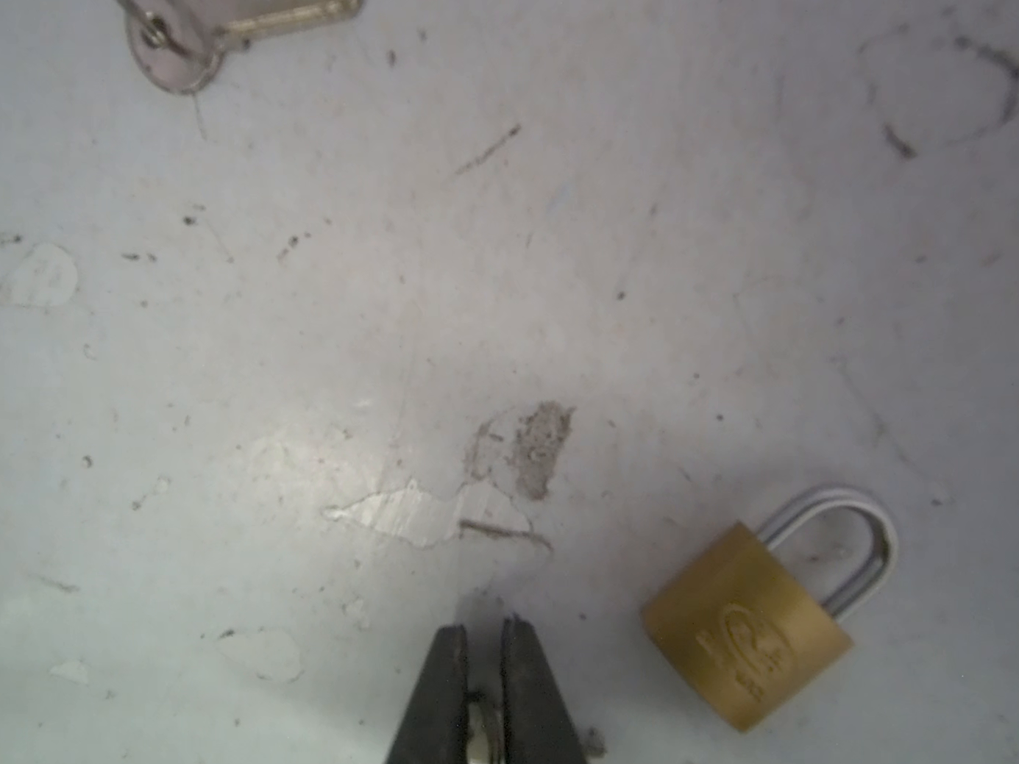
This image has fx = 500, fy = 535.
Prompt: On which side should I place a label so it sits over the gold padlock, right or left?
Options: left | right
Response: right

Prompt: In OpenGL-style texture coordinates with v = 0 at the bottom of the image, which has the greater v, the small key at (210, 18) or the gold padlock?
Options: the small key | the gold padlock
Response: the small key

Prompt: Which side of the gold padlock, right or left from the camera's view, can a gripper come in from sideways with no risk of bumping the small key at (210, 18)?
Options: left | right
Response: right

Prompt: Using screen coordinates where y increases downward, is the dy needed to move a cursor from the small key at (210, 18) to the gold padlock negative or positive?
Options: negative | positive
Response: positive

